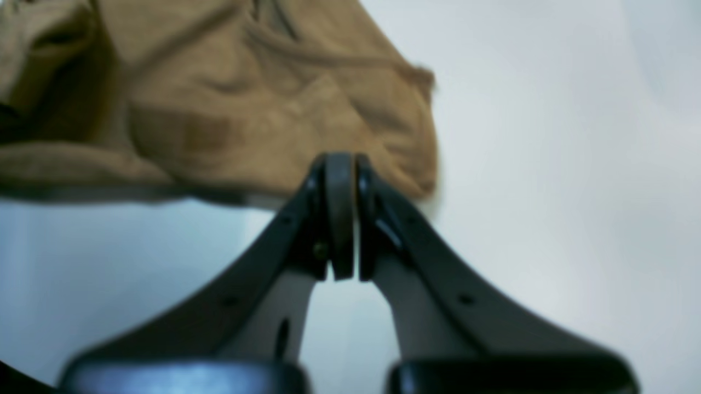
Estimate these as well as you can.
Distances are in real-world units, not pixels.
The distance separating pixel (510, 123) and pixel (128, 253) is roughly 0.261 meters.
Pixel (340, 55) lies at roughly 0.207 meters from the camera.
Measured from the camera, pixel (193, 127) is 0.180 meters away.
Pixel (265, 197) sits 0.183 meters from the camera.
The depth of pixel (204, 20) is 0.213 meters.
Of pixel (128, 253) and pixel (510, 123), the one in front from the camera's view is pixel (128, 253).
